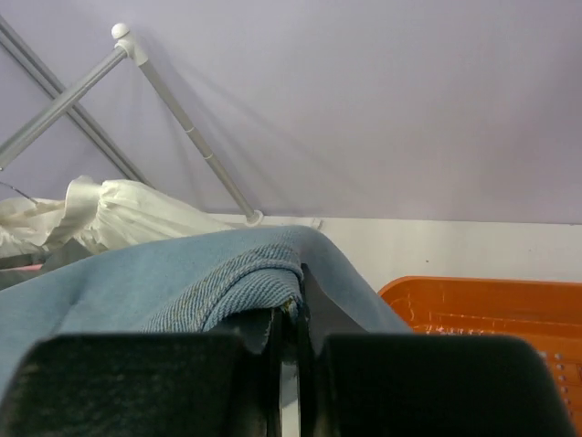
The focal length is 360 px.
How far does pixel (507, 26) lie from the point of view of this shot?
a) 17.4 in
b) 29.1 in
a)
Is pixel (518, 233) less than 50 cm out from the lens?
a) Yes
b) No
b)
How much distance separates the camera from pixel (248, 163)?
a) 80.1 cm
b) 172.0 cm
a)
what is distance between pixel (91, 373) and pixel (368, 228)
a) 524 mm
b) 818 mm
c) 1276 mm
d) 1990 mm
b)
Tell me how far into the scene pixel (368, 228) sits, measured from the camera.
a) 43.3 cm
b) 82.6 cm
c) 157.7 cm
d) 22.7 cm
b)
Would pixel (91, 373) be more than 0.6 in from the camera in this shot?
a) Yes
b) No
a)
